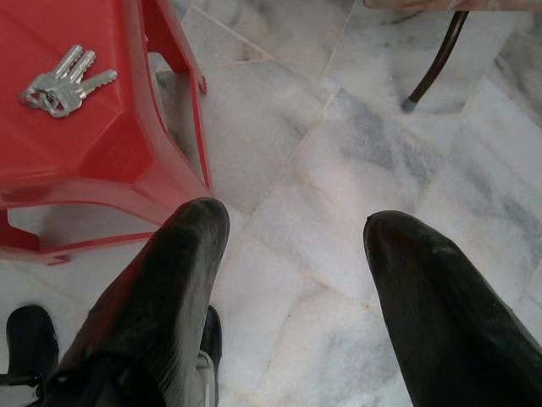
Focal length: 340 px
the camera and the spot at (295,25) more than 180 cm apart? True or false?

False

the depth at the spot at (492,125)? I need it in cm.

74.3 cm or so.

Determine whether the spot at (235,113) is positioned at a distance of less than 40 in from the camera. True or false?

True

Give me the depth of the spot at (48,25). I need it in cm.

That's 22.5 cm.

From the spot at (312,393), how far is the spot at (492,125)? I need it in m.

That's roughly 0.681 m.

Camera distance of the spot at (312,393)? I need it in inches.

It's roughly 24.5 in from the lens.

